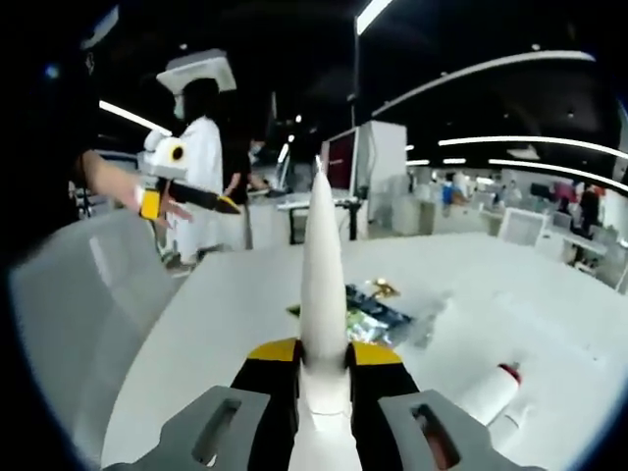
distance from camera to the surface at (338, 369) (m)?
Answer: 0.094
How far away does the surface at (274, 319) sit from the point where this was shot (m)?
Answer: 0.275
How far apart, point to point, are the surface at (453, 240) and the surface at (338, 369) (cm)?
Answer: 76.7
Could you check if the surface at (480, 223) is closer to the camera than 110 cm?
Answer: no
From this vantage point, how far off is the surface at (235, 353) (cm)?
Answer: 20.2
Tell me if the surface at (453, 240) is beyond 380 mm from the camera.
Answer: yes
